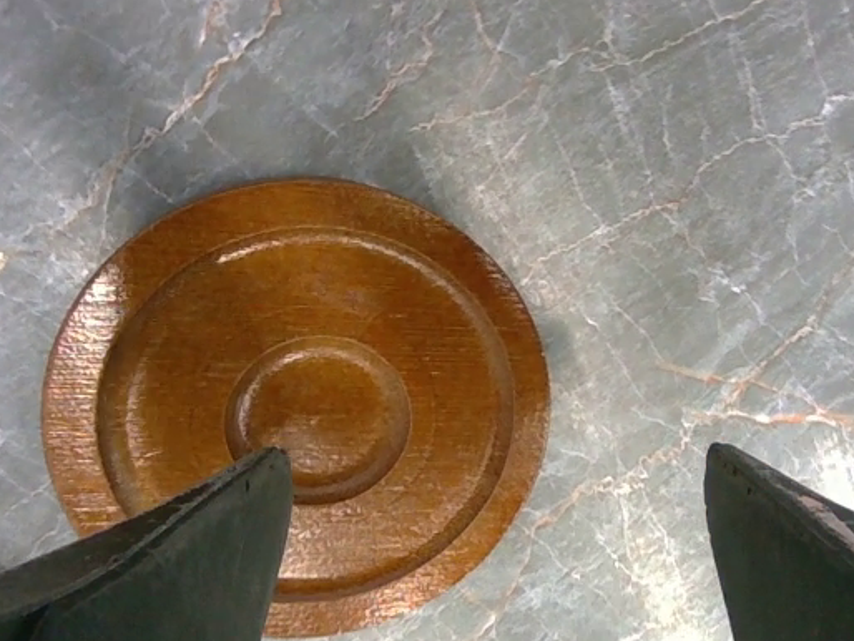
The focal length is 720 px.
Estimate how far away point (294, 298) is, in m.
0.153
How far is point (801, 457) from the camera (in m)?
0.216
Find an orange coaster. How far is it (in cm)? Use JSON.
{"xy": [298, 321], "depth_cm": 15.5}
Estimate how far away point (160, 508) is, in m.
0.107
